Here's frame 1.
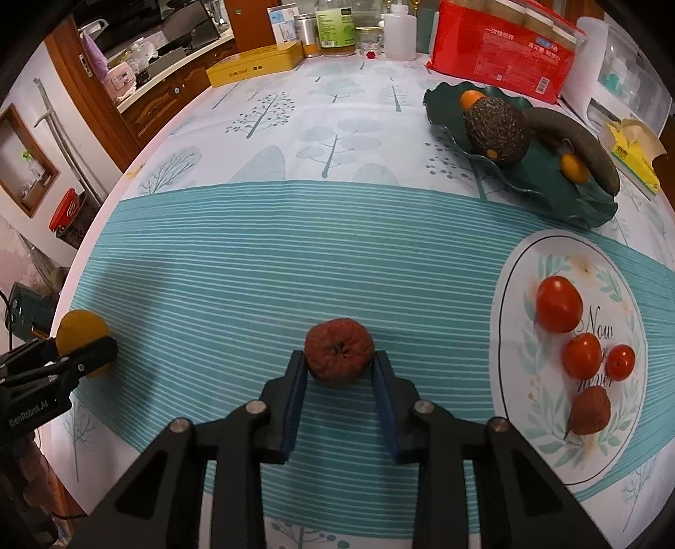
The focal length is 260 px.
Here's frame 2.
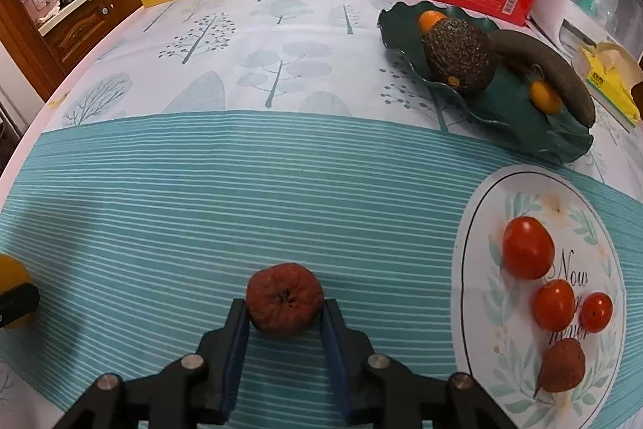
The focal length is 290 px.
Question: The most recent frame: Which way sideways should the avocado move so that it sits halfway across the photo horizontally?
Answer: left

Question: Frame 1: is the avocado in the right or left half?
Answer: right

